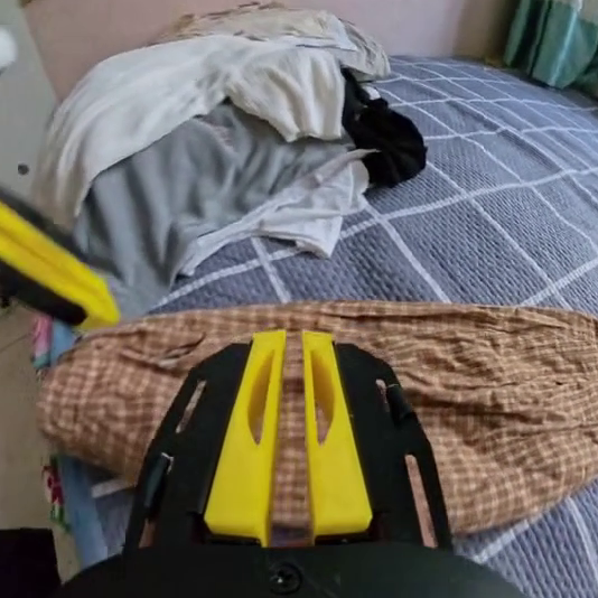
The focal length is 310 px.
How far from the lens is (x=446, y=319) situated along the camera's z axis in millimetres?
318

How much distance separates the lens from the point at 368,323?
319 millimetres

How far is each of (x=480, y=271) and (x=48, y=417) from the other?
508mm

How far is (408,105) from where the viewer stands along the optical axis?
0.698 meters

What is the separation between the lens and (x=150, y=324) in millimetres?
295

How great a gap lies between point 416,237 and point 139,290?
37.0 cm

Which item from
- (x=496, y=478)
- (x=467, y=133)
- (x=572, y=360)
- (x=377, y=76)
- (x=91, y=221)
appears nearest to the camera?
(x=496, y=478)

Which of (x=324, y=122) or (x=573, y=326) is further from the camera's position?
(x=324, y=122)

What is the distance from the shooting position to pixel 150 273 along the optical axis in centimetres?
38.3

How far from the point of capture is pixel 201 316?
306 millimetres

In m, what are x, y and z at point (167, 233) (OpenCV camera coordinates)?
(-0.171, -0.088, 0.389)

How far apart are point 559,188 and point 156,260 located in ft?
2.413

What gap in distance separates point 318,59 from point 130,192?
34.3 centimetres

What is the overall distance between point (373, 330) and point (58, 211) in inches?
17.41

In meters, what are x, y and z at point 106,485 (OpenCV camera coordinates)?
(-0.195, 0.180, 0.244)

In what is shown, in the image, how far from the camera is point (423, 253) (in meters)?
0.393

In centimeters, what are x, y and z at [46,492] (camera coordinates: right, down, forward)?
(-29.3, 20.8, 24.4)

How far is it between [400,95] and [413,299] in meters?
0.702

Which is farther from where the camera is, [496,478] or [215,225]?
[215,225]

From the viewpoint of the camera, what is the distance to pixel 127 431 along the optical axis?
22.8 cm

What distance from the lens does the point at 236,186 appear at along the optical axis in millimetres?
418

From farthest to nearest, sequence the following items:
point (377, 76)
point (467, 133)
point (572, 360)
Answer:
point (377, 76) → point (467, 133) → point (572, 360)

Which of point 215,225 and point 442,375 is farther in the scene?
point 215,225
